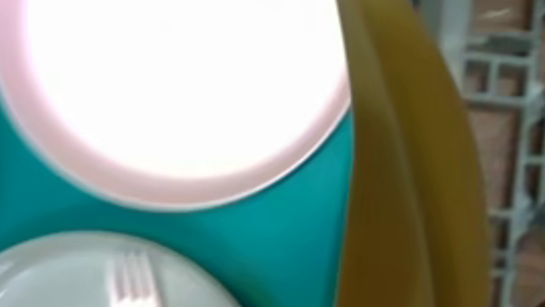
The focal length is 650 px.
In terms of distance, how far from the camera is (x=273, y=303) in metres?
0.318

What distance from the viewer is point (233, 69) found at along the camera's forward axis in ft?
1.076

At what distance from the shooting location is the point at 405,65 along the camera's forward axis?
74 millimetres

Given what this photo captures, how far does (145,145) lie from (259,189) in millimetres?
63

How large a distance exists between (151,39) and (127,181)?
0.072m

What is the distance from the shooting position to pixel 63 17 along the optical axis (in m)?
0.341

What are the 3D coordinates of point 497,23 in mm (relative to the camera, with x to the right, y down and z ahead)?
(108, -62, 307)

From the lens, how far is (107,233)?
31.9cm

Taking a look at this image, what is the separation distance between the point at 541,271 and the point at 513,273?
1.4 centimetres

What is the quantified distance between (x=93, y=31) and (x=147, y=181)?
0.081 metres

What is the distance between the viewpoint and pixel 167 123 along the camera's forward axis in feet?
1.084

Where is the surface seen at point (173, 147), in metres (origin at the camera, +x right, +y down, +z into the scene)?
(-0.048, -0.002, 0.329)

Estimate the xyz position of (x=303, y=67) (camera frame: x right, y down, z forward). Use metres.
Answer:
(0.016, -0.042, 0.322)

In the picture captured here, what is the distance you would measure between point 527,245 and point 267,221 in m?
0.126

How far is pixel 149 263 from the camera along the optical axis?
0.318 m

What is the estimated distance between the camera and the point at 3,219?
1.128ft

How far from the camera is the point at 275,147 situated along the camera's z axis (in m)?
0.320

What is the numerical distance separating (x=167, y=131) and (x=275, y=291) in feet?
0.313
